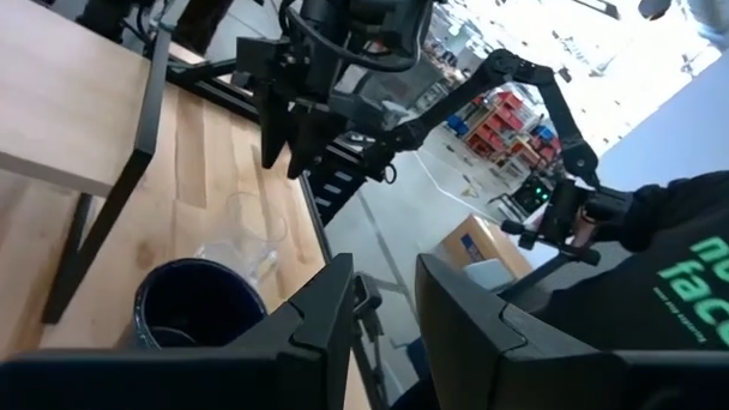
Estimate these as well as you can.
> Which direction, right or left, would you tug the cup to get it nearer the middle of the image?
right
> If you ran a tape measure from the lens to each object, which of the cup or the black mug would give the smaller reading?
the black mug
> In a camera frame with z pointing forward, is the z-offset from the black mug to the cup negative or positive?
positive
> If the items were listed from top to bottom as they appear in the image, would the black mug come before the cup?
no
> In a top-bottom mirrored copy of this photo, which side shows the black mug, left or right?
left
